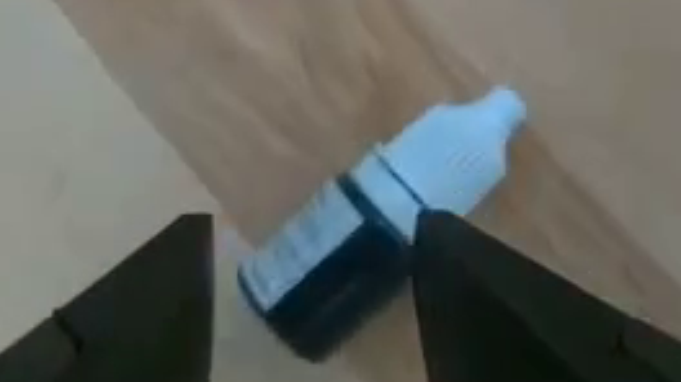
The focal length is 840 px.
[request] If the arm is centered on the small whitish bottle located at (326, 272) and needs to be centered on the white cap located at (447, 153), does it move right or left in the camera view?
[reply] Right
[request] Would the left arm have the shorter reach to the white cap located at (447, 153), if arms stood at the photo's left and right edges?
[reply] No
